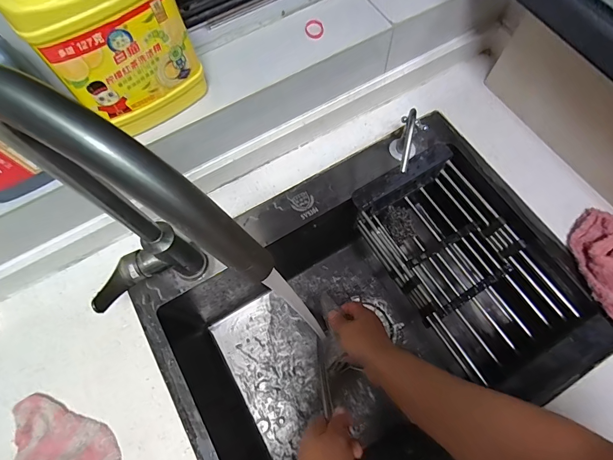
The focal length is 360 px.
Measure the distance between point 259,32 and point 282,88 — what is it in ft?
0.278

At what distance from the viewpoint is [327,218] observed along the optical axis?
2.460ft

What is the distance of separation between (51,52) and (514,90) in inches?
26.46

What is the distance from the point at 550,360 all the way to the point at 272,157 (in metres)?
0.500

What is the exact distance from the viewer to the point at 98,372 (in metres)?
0.484

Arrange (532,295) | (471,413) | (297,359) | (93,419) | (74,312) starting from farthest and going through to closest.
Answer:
(297,359)
(532,295)
(74,312)
(93,419)
(471,413)

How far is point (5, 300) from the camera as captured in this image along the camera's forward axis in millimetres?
526

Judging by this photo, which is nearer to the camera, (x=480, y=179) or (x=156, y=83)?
(x=156, y=83)

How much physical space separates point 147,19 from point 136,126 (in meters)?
0.136

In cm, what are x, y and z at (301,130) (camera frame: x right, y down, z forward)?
(-0.9, -17.4, 62.8)

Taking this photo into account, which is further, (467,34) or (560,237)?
(467,34)

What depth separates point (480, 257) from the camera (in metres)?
0.616

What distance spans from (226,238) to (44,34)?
0.291 m

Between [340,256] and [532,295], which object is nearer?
[532,295]

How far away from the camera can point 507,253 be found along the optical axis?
1.984ft

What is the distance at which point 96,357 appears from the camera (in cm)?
49.2

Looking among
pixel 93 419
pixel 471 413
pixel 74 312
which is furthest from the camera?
pixel 74 312

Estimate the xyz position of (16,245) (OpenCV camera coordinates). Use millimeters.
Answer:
(-476, 26, 589)

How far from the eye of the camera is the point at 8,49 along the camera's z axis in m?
0.358

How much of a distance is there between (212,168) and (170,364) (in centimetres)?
29.0

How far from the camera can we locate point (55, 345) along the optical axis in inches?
19.60

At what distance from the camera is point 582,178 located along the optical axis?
0.586m

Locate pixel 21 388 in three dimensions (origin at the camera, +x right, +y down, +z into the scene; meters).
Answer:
(-0.378, 0.209, 0.475)
